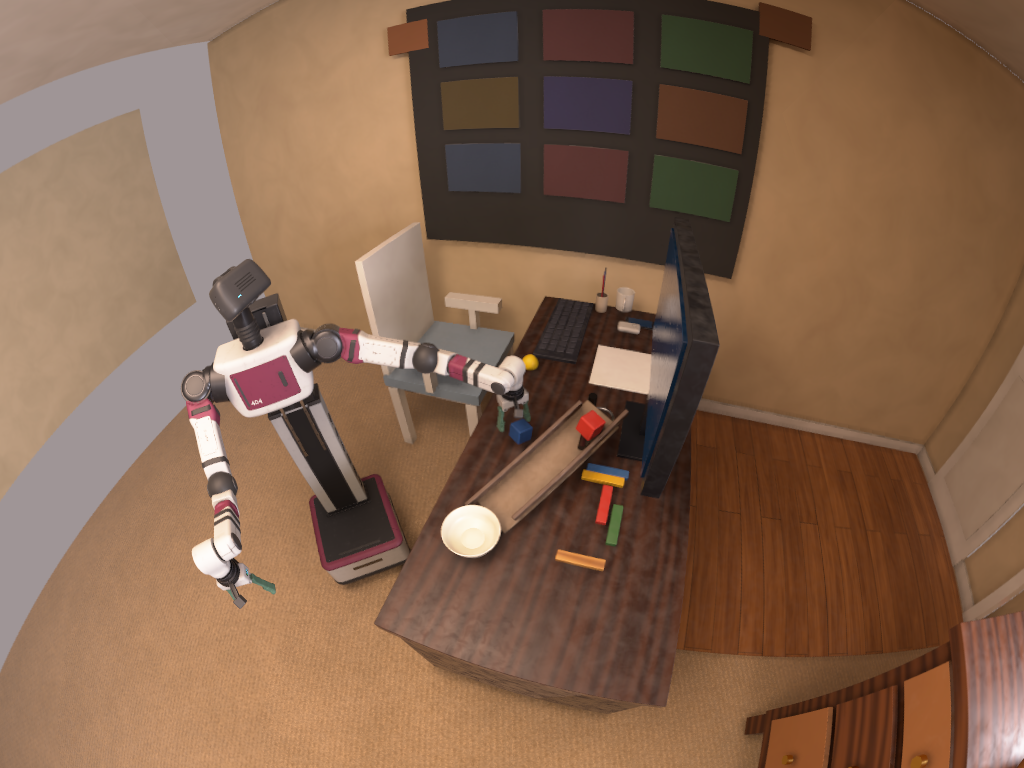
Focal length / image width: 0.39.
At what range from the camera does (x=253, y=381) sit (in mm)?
944

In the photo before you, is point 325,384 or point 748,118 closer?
point 748,118

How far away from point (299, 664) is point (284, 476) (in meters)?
1.129

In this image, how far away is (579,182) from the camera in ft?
5.671

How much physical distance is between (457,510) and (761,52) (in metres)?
2.127

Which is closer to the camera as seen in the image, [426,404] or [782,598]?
[782,598]

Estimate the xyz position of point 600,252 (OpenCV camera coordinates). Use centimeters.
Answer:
(45.4, -67.5, 194.5)

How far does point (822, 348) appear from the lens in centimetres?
185.1

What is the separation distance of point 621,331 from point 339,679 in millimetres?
1988

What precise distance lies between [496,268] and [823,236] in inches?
72.14

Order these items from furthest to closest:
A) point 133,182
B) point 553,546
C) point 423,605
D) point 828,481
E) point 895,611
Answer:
point 133,182 > point 828,481 > point 895,611 > point 553,546 > point 423,605

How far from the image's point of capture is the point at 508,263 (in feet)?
7.282

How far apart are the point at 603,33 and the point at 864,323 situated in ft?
6.697

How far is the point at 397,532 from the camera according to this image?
1.579m

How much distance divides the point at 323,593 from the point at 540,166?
2.288 m

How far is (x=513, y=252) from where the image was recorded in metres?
2.165

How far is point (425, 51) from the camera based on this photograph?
1.471 metres

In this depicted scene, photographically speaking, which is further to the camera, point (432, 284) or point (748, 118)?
point (432, 284)

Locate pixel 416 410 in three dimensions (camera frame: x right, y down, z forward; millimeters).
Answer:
(-606, 168, 2487)

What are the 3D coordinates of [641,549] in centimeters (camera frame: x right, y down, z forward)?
(35.0, 44.7, 98.0)

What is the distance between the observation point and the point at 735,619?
1385mm

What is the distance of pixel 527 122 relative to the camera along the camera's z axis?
161.6cm

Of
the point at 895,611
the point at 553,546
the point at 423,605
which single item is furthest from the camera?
the point at 895,611
